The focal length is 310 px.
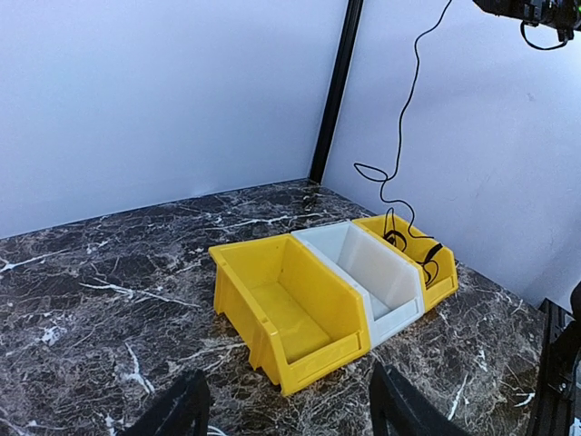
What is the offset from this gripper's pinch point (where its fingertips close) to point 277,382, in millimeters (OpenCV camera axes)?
(-8, 111, 194)

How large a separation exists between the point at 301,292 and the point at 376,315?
116 millimetres

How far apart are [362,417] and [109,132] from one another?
56.7cm

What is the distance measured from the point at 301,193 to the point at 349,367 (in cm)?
49.9

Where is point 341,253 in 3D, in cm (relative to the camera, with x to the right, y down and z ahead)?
(9.5, 5.6, 49.6)

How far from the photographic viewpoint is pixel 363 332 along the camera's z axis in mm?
319

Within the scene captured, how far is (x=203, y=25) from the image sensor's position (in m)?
0.501

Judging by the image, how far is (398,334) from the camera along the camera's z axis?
0.387 metres

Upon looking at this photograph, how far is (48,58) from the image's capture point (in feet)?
1.124

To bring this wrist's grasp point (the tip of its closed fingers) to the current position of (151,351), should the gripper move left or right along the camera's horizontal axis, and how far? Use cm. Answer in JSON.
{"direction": "left", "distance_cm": 14.4}

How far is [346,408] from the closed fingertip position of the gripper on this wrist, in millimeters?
240

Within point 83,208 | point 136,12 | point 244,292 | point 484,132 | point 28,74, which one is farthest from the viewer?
point 484,132

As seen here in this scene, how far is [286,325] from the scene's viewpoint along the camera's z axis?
0.370m

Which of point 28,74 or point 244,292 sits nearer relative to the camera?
point 244,292

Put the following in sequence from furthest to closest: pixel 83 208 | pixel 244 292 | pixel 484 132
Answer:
pixel 484 132, pixel 83 208, pixel 244 292

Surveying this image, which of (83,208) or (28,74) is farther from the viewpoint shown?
(83,208)

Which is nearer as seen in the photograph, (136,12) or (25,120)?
(25,120)

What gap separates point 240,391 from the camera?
278 millimetres

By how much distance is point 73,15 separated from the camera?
335 millimetres

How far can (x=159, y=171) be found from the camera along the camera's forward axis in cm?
58.4

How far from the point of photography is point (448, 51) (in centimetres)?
58.8

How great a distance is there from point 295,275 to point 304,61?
0.563 metres

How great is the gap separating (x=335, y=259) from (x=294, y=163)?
426 millimetres

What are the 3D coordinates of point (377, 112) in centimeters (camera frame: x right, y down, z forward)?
(25.0, -28.3, 76.7)

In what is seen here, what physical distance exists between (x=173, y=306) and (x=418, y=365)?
1.042 feet

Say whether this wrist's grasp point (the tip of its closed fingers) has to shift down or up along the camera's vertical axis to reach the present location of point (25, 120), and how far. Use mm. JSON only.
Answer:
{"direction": "up", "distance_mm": 211}

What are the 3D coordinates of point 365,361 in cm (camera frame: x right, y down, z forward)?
(9.9, 17.0, 33.8)
